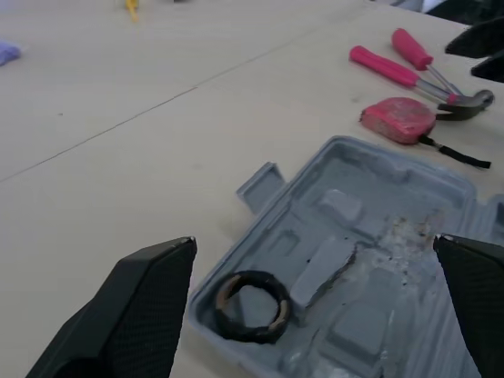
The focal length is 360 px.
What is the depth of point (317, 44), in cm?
47.0
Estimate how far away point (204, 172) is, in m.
0.272
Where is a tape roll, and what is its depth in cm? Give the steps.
Location: (253, 304)
Opposite edges: (215, 306), (291, 306)
Apparent span = 291 - 215 = 76 px
Physical span ≈ 4.0 cm
Depth = focal length × physical span / apparent span = 360 × 4.0 / 76 = 18.9 cm
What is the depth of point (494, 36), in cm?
30.7
